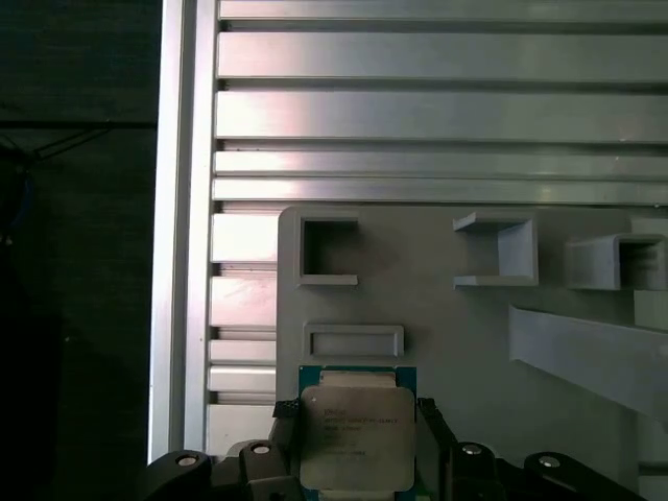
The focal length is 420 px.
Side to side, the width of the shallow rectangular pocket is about 0.02m.
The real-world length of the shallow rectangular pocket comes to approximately 0.06m.
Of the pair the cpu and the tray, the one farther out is the tray.
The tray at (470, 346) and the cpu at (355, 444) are 0.12m apart.
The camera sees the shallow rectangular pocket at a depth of 0.24m.
